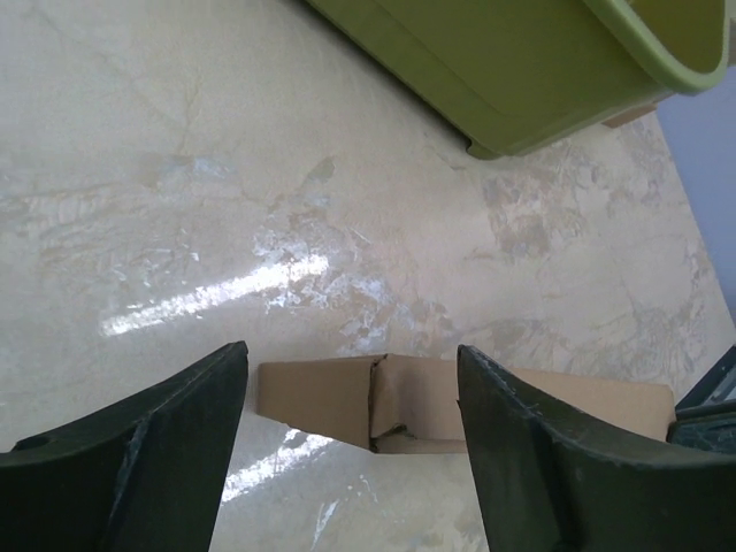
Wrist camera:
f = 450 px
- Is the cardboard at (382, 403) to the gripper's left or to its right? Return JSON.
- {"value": "right"}
